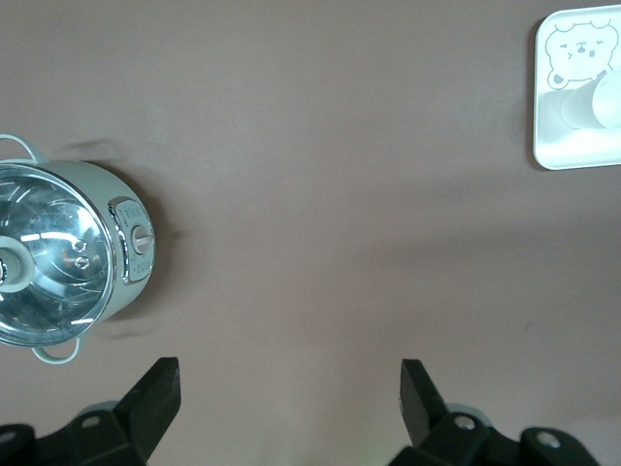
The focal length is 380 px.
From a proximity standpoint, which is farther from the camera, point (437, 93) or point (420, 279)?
point (420, 279)

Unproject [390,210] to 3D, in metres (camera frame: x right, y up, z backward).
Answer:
(0.121, 0.043, -0.592)

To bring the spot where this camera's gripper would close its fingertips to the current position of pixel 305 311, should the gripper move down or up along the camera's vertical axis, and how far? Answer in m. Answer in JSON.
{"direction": "down", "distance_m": 0.060}

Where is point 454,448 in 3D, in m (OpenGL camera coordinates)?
(0.035, -0.053, -0.093)

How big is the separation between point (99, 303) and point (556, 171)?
2.261 ft

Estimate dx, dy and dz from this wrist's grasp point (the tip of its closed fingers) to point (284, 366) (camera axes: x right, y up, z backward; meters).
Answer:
(-0.039, -0.159, -0.479)

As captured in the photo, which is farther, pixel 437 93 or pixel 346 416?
pixel 346 416

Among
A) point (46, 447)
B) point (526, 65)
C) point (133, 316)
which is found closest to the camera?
point (46, 447)

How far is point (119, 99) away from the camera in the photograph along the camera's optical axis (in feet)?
1.87

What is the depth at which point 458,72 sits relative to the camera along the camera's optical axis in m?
0.55

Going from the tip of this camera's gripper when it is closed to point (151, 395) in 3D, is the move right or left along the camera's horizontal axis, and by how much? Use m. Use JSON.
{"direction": "left", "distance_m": 0.044}

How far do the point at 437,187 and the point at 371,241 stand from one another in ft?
0.43

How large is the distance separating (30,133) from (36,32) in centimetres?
14.7

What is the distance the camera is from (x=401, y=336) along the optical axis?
0.63m

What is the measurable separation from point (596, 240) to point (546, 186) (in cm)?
12.2

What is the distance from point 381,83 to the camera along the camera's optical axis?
0.56 m

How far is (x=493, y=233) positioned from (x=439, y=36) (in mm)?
309

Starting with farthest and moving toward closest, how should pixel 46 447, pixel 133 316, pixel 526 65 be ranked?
1. pixel 133 316
2. pixel 526 65
3. pixel 46 447

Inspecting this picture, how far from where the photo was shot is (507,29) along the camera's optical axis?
0.54 meters

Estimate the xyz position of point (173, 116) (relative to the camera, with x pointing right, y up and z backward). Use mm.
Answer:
(-215, 185, -573)

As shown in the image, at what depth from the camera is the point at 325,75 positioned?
55.8 centimetres

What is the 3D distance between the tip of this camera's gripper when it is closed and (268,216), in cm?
44.8

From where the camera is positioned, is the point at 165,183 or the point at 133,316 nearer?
the point at 165,183

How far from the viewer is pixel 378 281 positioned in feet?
2.01

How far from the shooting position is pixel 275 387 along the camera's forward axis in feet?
2.13

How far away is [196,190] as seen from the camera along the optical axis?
592 millimetres

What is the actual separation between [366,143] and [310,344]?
1.116ft
